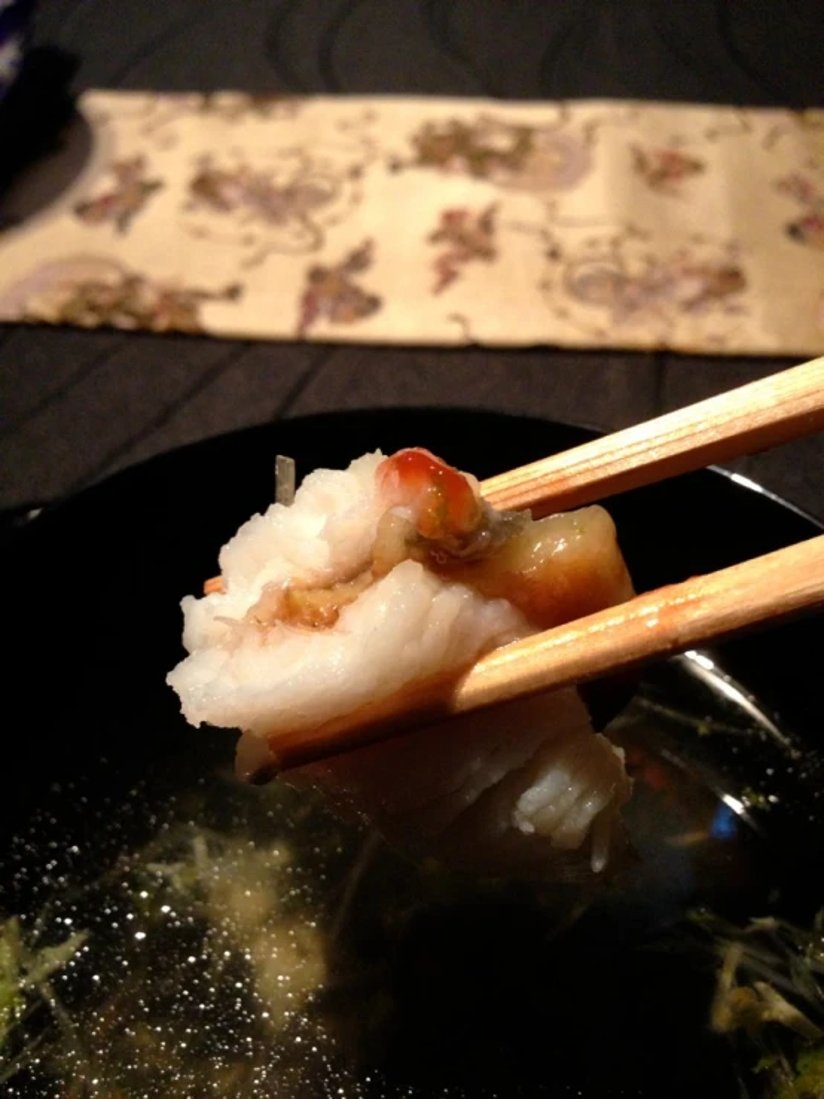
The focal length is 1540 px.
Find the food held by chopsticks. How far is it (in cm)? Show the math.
Location: (411, 628)
Endpoints: (241, 530), (616, 806)
Size in pixels = sqrt((616 - 241)^2 + (806 - 530)^2) = 466 px
Real size: about 5.0 cm
Depth = focal length * real size / size in pixels = 1540 * 5.0 / 466 = 16.5 cm
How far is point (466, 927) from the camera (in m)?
0.191
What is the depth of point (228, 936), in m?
0.189
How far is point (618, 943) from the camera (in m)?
0.189
